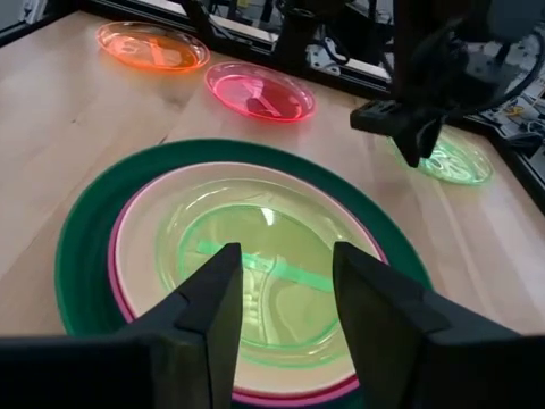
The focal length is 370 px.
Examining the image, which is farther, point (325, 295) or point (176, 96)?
point (176, 96)

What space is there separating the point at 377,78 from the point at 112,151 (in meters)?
0.496

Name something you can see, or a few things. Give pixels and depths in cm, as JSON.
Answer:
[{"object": "lime green plate", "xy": [261, 283], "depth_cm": 25.2}]

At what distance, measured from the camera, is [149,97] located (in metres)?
0.432

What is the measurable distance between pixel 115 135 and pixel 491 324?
362 mm

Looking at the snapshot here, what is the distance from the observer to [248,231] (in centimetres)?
27.9

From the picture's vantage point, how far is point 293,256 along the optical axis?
0.278 m

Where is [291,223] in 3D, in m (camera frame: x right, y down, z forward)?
(0.014, 0.015, 0.297)

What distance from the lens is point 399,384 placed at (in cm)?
6.9

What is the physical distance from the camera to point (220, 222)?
274 millimetres

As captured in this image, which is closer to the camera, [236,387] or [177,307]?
[177,307]

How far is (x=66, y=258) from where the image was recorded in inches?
7.99

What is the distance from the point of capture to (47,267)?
0.758 feet

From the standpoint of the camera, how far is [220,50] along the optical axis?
59.3cm

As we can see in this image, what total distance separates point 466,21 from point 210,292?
0.344 m

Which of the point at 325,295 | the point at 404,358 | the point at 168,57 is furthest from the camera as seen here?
the point at 168,57

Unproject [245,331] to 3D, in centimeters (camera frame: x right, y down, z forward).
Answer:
(-1.6, 7.6, 22.0)

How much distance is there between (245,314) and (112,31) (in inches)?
19.51
